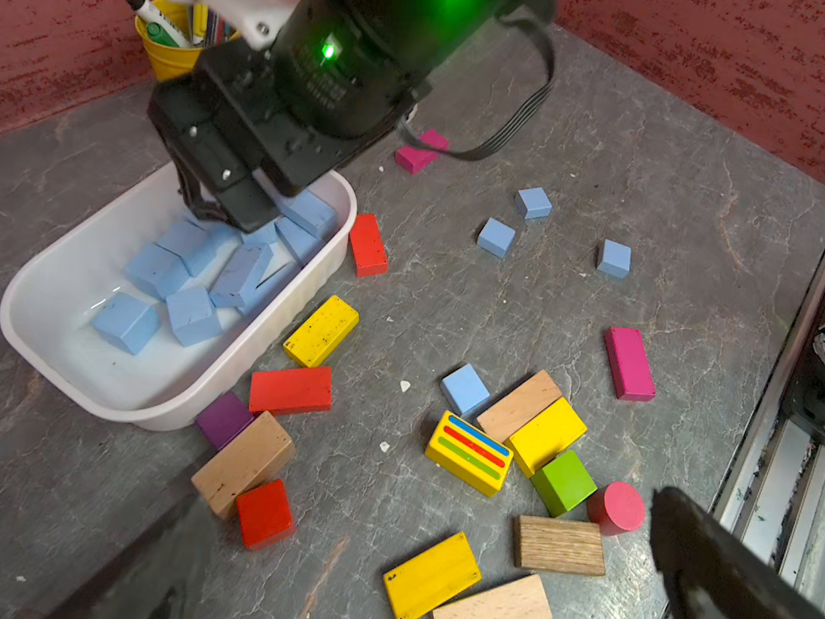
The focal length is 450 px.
To get the blue cube at pixel (125, 322) to the position of the wooden block at pixel (438, 572), move it in camera terms 0.237 m to the right, 0.147 m down and 0.047 m back.
The red block at pixel (266, 520) sits, compared with the wooden block at pixel (438, 572), to the left in the photo.
Vertical direction in the photo, the red block at pixel (266, 520) to the blue cube at pixel (125, 322): up.
